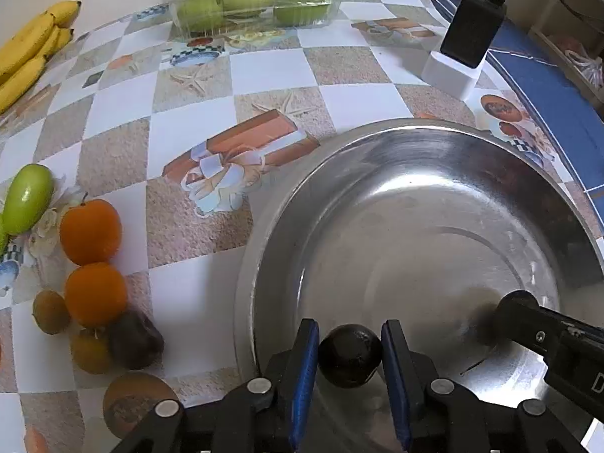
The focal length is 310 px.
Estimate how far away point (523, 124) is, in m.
0.248
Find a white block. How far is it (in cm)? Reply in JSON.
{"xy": [453, 74], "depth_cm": 22.3}
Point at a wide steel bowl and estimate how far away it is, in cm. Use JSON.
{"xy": [441, 155], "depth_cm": 18.4}
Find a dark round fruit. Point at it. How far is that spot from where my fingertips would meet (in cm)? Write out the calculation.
Where the fingertips would meet: pixel (345, 326), depth: about 13.1 cm
Dark round fruit: pixel (350, 358), depth: about 11.1 cm
Ahead = object depth - fingertip depth = 11.1 - 13.1 = -2.0 cm
Right of the fingertips: about 0.2 cm
Down from the fingertips: about 0.7 cm
Straight-line distance = sqrt(ahead^2 + right^2 + down^2) = sqrt((-2.0)^2 + 0.2^2 + 0.7^2) = 2.1 cm
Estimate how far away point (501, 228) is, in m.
0.190
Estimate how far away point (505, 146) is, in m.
0.181
